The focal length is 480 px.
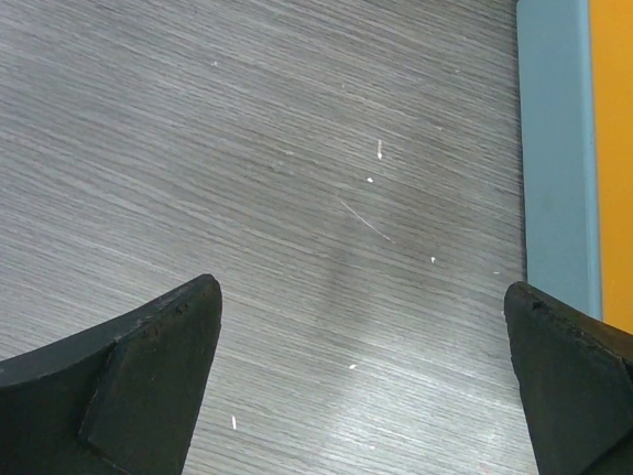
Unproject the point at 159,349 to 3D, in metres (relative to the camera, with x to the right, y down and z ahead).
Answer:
(-0.034, 0.025, 0.109)

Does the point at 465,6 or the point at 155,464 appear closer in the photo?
the point at 155,464

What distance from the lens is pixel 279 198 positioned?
0.26 meters

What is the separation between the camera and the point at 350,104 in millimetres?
260

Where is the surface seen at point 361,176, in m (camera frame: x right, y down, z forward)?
(0.025, -0.033, 0.259)

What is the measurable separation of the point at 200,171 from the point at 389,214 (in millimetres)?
104

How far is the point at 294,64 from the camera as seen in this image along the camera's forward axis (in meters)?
0.26

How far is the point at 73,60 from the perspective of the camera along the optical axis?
10.41 inches

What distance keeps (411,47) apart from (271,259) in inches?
5.52

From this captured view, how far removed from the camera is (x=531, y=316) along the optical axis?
0.389 feet

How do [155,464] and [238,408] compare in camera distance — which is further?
[238,408]

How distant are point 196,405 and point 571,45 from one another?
0.653 feet

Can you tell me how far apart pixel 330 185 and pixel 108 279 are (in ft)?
0.42

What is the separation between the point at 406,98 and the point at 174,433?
0.676 feet

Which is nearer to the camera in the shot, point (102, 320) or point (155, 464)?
point (155, 464)

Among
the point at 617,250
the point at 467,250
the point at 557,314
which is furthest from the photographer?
the point at 467,250

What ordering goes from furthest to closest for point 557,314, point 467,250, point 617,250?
point 467,250
point 617,250
point 557,314

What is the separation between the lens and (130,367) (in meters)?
0.10

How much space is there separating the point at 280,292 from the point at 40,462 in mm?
188

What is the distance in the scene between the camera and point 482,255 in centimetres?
25.6

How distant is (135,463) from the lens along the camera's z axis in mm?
99

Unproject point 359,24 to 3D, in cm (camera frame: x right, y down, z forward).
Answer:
(2.4, -11.8, 26.1)

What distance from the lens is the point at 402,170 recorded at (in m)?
0.26
